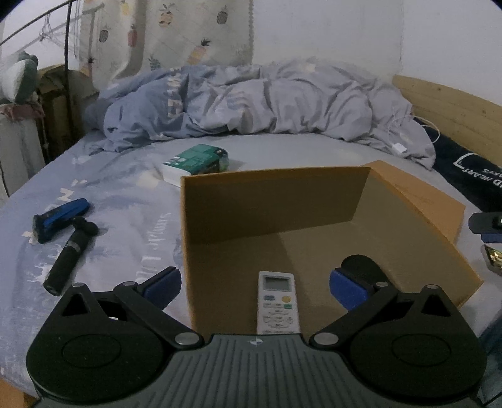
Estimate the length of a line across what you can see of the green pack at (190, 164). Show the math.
Real size ≈ 15.8 cm
Edge pixels: (161, 174), (227, 152)
Apparent size = √((227 − 161)² + (174 − 152)²) = 70 px
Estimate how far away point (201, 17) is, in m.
0.922
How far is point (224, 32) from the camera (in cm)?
99.5
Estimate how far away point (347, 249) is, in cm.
34.1
